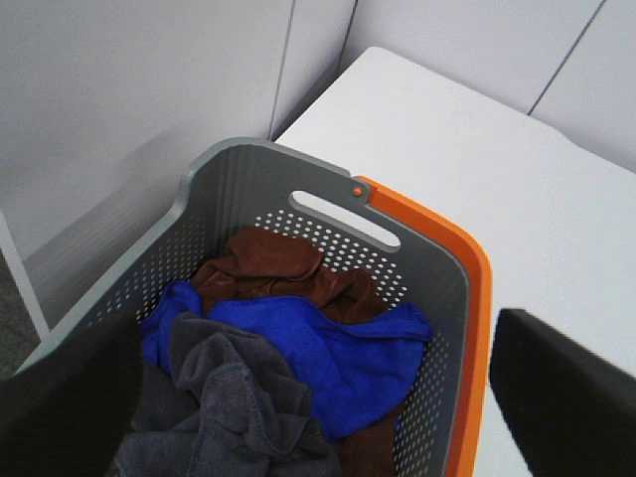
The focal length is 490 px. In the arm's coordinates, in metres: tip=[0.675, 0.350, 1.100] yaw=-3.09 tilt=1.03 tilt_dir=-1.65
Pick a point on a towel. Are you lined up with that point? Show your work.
Towel: at (234, 411)
Going straight down, the gripper lands: below the image
Error right in the image: about 0.003 m
Error up in the image: about 0.053 m
Image right, in the arm's axes = (cos(yaw), sin(yaw)) = (cos(-3.09), sin(-3.09)) = (-0.999, -0.052)
Image up, in the arm's axes = (-sin(yaw), cos(yaw)) = (0.052, -0.999)
Move = error right * image right + error up * image up = 0.003 * (-0.999, -0.052) + 0.053 * (0.052, -0.999) = (0.000, -0.053) m
New position = tip + move = (0.675, 0.350) + (0.000, -0.053) = (0.675, 0.297) m
Length of the move = sqrt(0.000^2 + (-0.053)^2) = 0.053 m
Lined up (within 0.02 m)? 0.053 >= 0.02, so no
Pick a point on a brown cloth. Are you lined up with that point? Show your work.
Brown cloth: at (278, 263)
Going straight down, the gripper lands: below the image
Error right in the image: about 0.036 m
Error up in the image: about 0.212 m
Image right, in the arm's axes = (cos(yaw), sin(yaw)) = (cos(-3.09), sin(-3.09)) = (-0.999, -0.052)
Image up, in the arm's axes = (-sin(yaw), cos(yaw)) = (0.052, -0.999)
Move = error right * image right + error up * image up = 0.036 * (-0.999, -0.052) + 0.212 * (0.052, -0.999) = (-0.025, -0.214) m
New position = tip + move = (0.675, 0.350) + (-0.025, -0.214) = (0.650, 0.136) m
Length of the move = sqrt((-0.025)^2 + (-0.214)^2) = 0.215 m
Lined up (within 0.02 m)? 0.215 >= 0.02, so no
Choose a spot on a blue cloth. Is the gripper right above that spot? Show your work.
Blue cloth: at (338, 363)
Going straight down, the gripper lands: below the image
Error right in the image: about 0.103 m
Error up in the image: about 0.125 m
Image right, in the arm's axes = (cos(yaw), sin(yaw)) = (cos(-3.09), sin(-3.09)) = (-0.999, -0.052)
Image up, in the arm's axes = (-sin(yaw), cos(yaw)) = (0.052, -0.999)
Move = error right * image right + error up * image up = 0.103 * (-0.999, -0.052) + 0.125 * (0.052, -0.999) = (-0.096, -0.130) m
New position = tip + move = (0.675, 0.350) + (-0.096, -0.130) = (0.579, 0.220) m
Length of the move = sqrt((-0.096)^2 + (-0.130)^2) = 0.162 m
Lined up (within 0.02 m)? 0.162 >= 0.02, so no
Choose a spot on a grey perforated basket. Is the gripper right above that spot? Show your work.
Grey perforated basket: at (239, 190)
Going straight down, the gripper lands: below the image
Error right in the image: about -0.013 m
Error up in the image: about 0.262 m
Image right, in the arm's axes = (cos(yaw), sin(yaw)) = (cos(-3.09), sin(-3.09)) = (-0.999, -0.052)
Image up, in the arm's axes = (-sin(yaw), cos(yaw)) = (0.052, -0.999)
Move = error right * image right + error up * image up = -0.013 * (-0.999, -0.052) + 0.262 * (0.052, -0.999) = (0.027, -0.261) m
New position = tip + move = (0.675, 0.350) + (0.027, -0.261) = (0.702, 0.089) m
Length of the move = sqrt(0.027^2 + (-0.261)^2) = 0.262 m
Lined up (within 0.02 m)? 0.262 >= 0.02, so no
